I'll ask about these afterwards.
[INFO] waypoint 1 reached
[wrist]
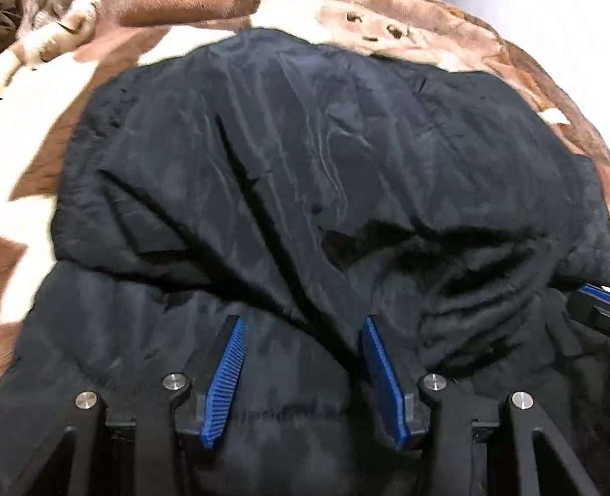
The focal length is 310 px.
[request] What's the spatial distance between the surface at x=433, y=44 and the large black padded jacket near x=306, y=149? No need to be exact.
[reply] 549 millimetres
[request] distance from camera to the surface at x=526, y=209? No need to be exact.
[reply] 131 millimetres
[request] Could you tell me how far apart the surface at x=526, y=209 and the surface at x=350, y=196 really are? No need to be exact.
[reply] 97 millimetres
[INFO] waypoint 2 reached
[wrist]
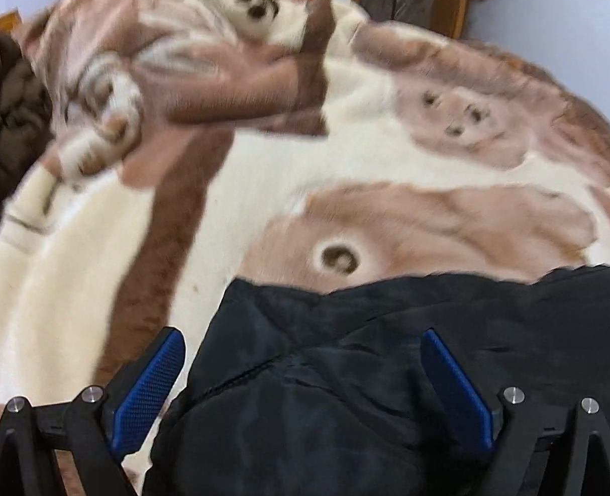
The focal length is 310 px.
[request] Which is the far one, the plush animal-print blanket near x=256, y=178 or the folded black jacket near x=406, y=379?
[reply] The plush animal-print blanket
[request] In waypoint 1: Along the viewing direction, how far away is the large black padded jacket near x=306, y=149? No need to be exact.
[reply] 138 millimetres
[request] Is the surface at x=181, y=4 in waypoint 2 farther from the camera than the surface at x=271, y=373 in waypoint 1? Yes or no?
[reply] Yes
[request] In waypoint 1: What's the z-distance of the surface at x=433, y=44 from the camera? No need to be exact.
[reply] 474 millimetres
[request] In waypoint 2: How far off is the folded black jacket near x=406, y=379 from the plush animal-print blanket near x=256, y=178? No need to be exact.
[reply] 254 millimetres
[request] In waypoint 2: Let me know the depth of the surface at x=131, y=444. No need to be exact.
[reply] 61 millimetres
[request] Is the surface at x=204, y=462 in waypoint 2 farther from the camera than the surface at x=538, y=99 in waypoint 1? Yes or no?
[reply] No
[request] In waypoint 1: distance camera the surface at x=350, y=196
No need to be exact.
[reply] 131 millimetres
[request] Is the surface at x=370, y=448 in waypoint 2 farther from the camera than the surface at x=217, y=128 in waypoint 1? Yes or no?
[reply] No
